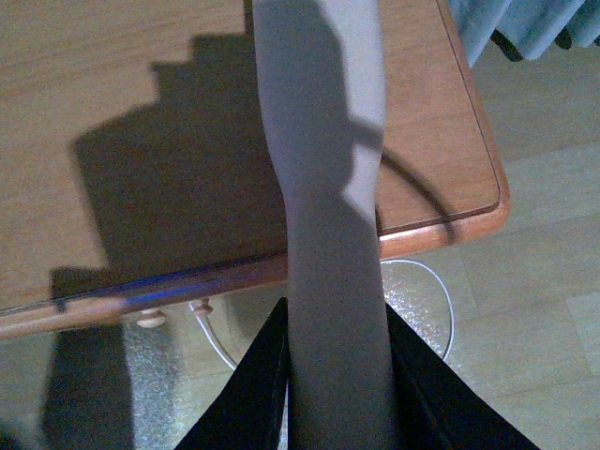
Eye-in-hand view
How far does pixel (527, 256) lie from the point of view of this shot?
Roughly 618 mm

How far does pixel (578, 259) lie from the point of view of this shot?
Roughly 612 mm

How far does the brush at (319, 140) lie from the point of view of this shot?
Roughly 92 mm

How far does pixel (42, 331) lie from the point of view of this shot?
Roughly 152 mm

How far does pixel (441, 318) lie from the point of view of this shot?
Roughly 607 mm

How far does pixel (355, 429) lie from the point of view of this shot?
Roughly 71 mm

